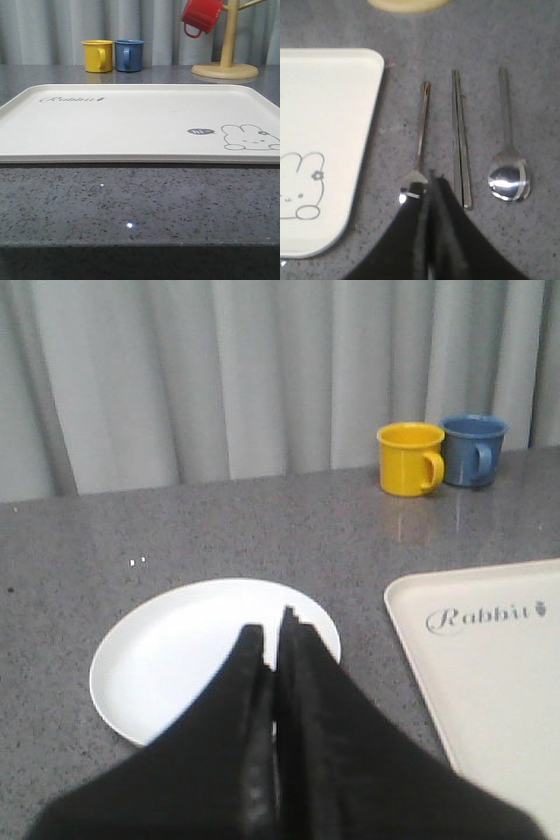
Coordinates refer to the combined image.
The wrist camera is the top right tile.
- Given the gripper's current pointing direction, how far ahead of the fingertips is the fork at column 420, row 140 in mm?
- 231 millimetres
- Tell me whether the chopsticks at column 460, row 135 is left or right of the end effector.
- right
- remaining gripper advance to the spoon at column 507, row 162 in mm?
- 202 millimetres
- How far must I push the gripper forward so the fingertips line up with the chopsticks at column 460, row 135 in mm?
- 235 millimetres
